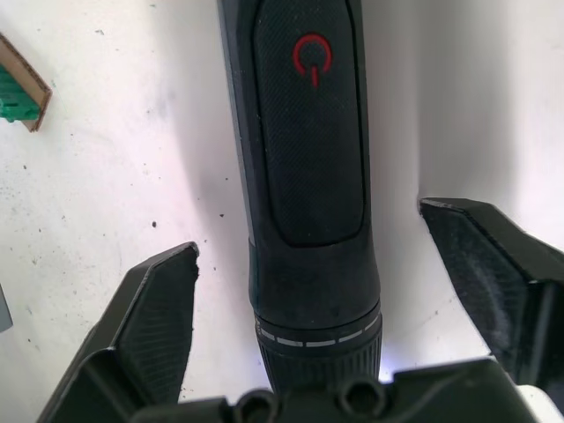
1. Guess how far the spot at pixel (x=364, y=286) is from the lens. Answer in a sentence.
The distance between the lens and the spot at pixel (x=364, y=286) is 9.7 cm.
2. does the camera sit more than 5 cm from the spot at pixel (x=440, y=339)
yes
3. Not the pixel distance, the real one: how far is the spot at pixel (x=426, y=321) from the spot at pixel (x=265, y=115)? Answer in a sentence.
The real-world distance between the spot at pixel (x=426, y=321) and the spot at pixel (x=265, y=115) is approximately 8.4 cm.
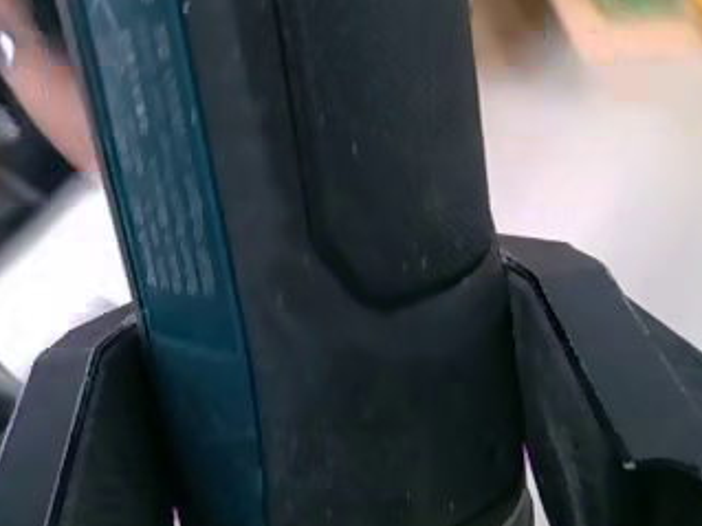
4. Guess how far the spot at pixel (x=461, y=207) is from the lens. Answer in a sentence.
The distance between the lens and the spot at pixel (x=461, y=207) is 7.6 cm.
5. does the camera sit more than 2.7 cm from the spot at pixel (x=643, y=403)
yes
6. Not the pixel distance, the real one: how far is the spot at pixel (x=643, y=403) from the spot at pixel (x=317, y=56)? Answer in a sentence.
The real-world distance between the spot at pixel (x=643, y=403) and the spot at pixel (x=317, y=56) is approximately 3.5 cm.
